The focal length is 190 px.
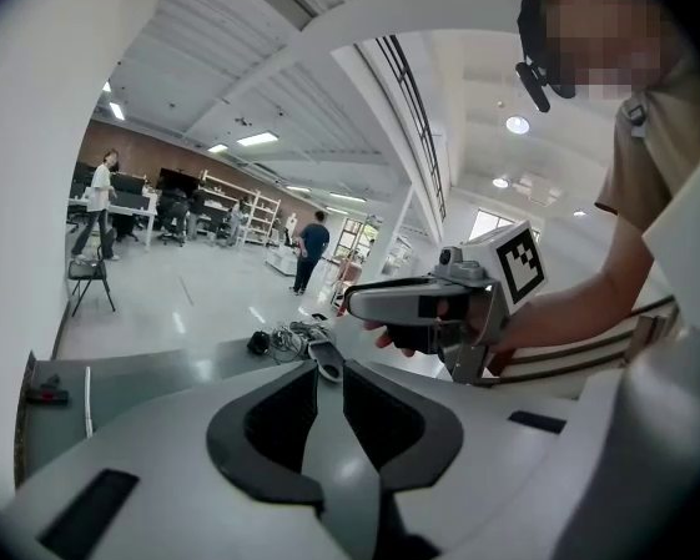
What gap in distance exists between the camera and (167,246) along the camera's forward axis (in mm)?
3058

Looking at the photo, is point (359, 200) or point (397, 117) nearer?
point (397, 117)

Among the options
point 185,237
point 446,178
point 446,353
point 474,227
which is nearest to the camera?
point 446,353

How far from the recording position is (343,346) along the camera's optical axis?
2.103m

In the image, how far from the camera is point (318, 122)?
7.359 feet

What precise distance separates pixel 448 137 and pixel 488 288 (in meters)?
6.361

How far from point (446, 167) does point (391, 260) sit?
4414 mm

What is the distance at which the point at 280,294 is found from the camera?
3413 mm

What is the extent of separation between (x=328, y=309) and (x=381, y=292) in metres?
3.601

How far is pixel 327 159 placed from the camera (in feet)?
10.441

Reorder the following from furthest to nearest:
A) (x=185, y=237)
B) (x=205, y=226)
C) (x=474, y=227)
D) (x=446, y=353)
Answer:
(x=474, y=227) → (x=205, y=226) → (x=185, y=237) → (x=446, y=353)

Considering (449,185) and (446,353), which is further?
(449,185)

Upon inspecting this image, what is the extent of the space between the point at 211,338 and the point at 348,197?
456.1 centimetres

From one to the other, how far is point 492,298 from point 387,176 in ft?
13.679

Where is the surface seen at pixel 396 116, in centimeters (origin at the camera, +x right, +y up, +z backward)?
(57.3, 185.9, -172.4)

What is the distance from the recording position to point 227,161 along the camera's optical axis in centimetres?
417.8

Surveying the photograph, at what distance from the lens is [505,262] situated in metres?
0.140

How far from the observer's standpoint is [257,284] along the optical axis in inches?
134.84

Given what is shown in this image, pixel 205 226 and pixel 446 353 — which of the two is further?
pixel 205 226

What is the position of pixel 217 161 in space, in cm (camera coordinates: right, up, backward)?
(-373.0, 339.9, -404.9)

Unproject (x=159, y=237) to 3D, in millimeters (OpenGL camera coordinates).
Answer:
(-4473, 960, -3111)

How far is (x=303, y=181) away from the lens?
199.22 inches

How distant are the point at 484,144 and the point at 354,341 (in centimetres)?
704.9
